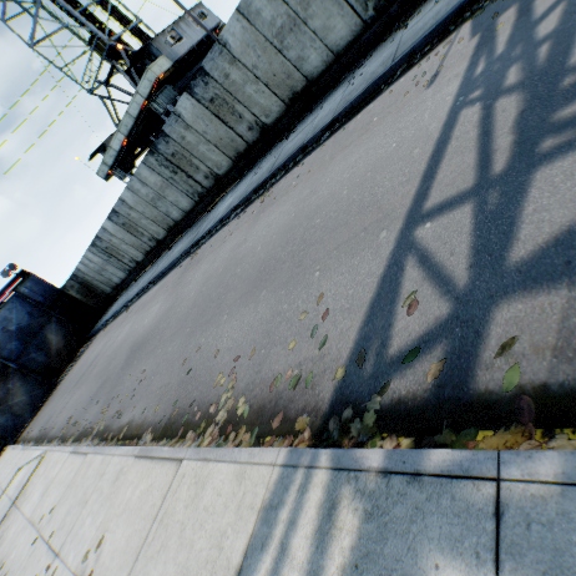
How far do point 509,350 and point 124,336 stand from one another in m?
16.2

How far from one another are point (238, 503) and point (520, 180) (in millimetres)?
3456

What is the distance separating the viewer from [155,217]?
20540 millimetres

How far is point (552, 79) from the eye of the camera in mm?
3438

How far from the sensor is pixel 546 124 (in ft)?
10.4

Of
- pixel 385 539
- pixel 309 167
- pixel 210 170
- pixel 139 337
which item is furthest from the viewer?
pixel 210 170

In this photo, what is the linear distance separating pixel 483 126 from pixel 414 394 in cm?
297

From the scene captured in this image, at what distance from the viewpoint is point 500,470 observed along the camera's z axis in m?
1.84

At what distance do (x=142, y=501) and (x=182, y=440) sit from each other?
0.82 m

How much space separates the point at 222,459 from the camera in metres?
4.01

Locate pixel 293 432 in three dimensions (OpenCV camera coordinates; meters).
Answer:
(0.06, 1.26, 3.68)

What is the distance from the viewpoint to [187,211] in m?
19.2

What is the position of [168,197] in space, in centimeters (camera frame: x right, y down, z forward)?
(-552, -431, 1882)

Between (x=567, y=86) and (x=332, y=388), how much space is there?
339 centimetres

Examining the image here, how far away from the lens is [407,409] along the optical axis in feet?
9.03

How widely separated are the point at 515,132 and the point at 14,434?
3184cm

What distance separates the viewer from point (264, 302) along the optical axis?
242 inches

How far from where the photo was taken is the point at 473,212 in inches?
131

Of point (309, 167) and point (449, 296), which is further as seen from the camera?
point (309, 167)

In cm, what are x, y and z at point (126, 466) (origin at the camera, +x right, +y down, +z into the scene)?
(-227, 251, 615)

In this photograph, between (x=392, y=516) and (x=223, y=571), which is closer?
(x=392, y=516)

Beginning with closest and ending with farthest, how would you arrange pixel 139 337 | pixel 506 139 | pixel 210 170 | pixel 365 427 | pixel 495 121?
1. pixel 365 427
2. pixel 506 139
3. pixel 495 121
4. pixel 139 337
5. pixel 210 170

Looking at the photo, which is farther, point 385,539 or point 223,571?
point 223,571
